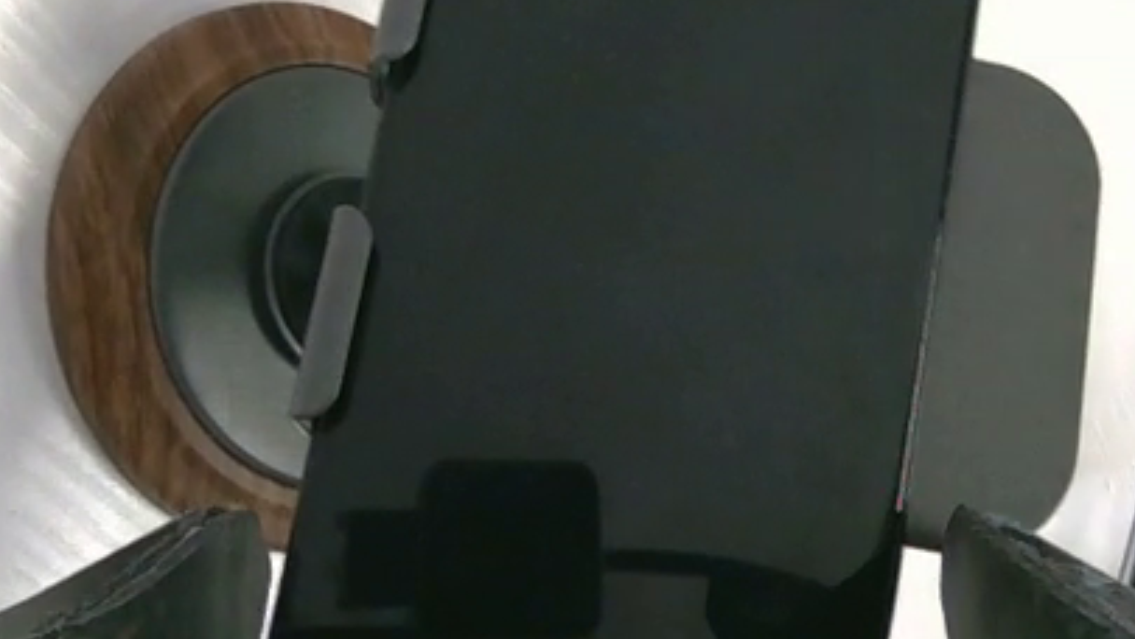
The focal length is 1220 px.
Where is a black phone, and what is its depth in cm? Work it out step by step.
Pixel: (640, 320)
Endpoints: (363, 295), (911, 394)
Apparent size = √((911 - 363)² + (394 - 295)²) = 557 px
Real size ≈ 6.7 cm
Depth = focal length × real size / apparent size = 1220 × 6.7 / 557 = 14.7 cm
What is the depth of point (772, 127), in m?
0.153
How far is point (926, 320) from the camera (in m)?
0.152
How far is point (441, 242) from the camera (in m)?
0.146
